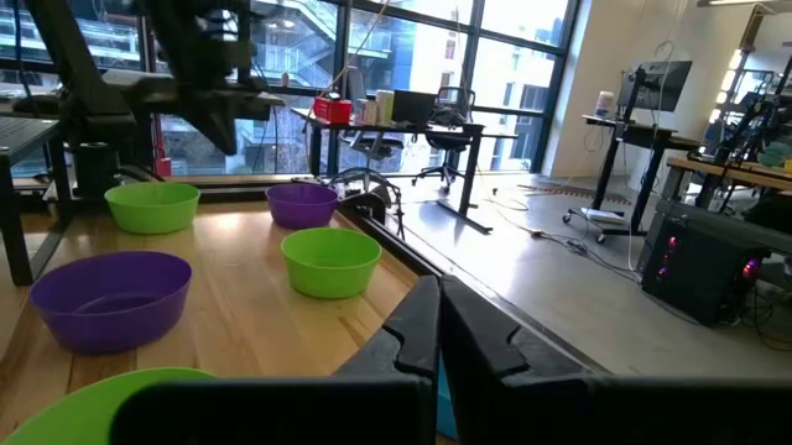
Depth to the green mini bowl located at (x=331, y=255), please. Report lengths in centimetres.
The camera is 52.6 centimetres from the green mini bowl located at (x=331, y=255).
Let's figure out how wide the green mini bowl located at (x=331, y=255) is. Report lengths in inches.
3.9 inches
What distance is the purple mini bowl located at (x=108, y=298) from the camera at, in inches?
I'd say 15.3 inches.
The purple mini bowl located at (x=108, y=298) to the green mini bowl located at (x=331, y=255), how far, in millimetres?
241 millimetres or so.
